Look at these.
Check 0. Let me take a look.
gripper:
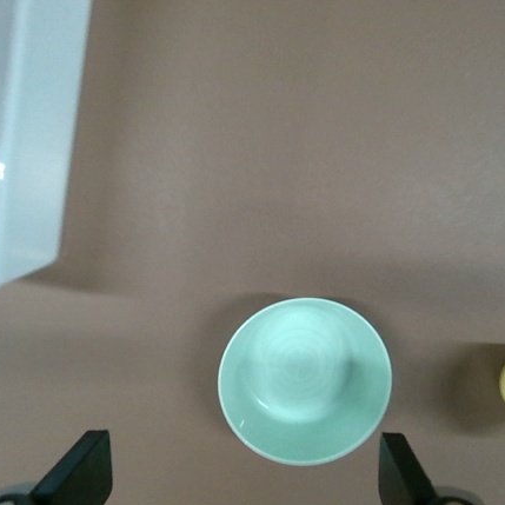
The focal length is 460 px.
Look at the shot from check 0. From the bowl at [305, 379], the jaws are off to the left as seen in the photo.
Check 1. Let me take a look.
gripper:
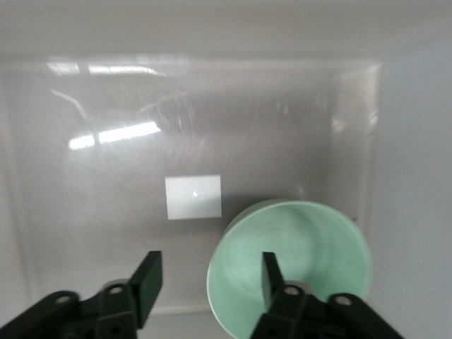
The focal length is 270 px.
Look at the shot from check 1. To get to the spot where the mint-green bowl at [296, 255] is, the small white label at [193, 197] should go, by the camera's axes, 3.6 in right, 2.1 in down and 0.6 in forward.
